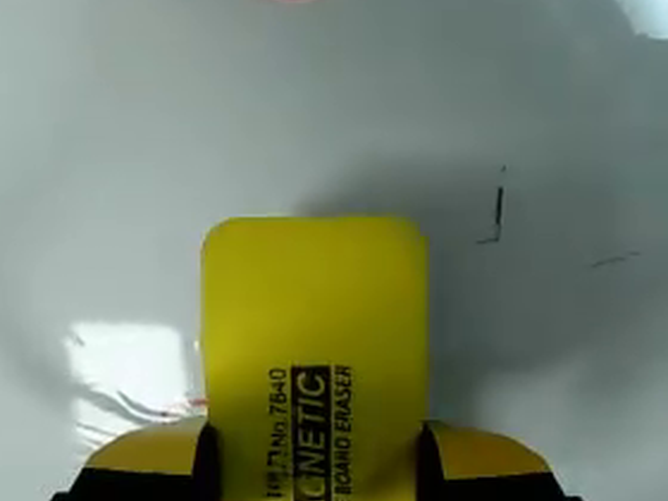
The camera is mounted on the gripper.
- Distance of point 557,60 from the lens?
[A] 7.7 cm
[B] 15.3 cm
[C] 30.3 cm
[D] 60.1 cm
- [B] 15.3 cm
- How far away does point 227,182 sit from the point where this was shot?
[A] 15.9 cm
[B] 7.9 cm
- [A] 15.9 cm
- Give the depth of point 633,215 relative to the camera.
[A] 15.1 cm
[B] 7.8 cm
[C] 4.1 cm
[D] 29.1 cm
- [A] 15.1 cm
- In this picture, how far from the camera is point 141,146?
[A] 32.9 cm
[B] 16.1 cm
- [B] 16.1 cm
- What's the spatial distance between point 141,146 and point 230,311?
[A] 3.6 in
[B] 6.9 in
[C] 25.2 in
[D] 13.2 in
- [A] 3.6 in
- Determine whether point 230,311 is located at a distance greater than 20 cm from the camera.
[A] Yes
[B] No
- [B] No
